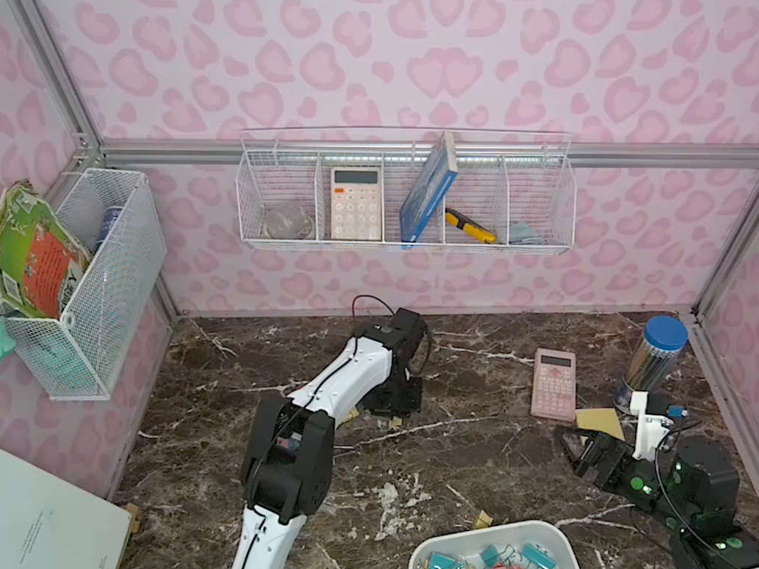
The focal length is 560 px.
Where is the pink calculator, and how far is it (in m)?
(552, 369), 1.112 m
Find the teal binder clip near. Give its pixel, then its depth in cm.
(442, 565), 85.1 cm
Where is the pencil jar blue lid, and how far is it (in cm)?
(660, 332), 92.3 cm
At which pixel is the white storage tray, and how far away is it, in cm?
(548, 535), 85.2 cm
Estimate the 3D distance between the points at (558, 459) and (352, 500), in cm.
37.5
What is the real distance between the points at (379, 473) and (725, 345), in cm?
80.4
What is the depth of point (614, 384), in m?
1.103
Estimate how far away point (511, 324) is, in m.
1.214
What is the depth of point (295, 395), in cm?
66.5
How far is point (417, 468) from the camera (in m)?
0.990
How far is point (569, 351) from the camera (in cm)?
116.0
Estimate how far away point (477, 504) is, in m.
0.947
